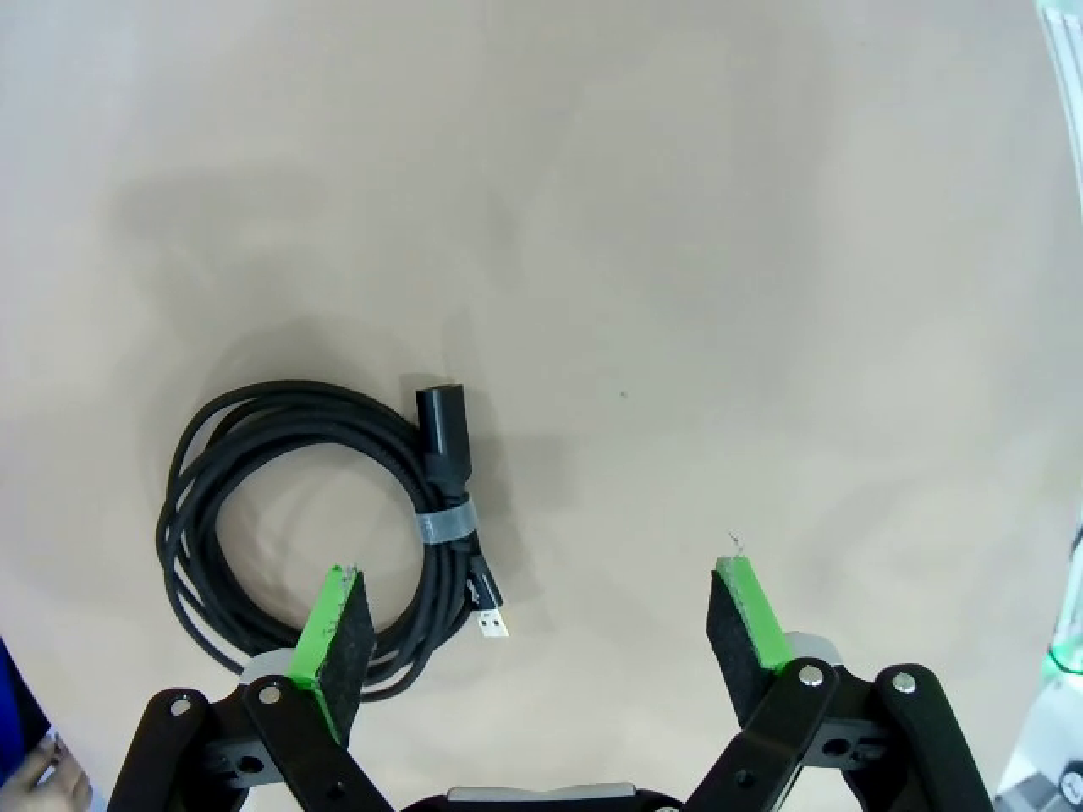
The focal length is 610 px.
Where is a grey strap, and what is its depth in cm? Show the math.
Location: (445, 525)
Edge pixels: (421, 531), (476, 516)
Span in the image = √((476 - 421)² + (531 - 516)²) = 57 px
True span ≈ 1.9 cm
Depth = focal length × true span / span in the image = 610 × 1.9 / 57 = 20.3 cm
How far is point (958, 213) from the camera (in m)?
0.196
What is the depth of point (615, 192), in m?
0.194
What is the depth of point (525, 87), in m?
0.184
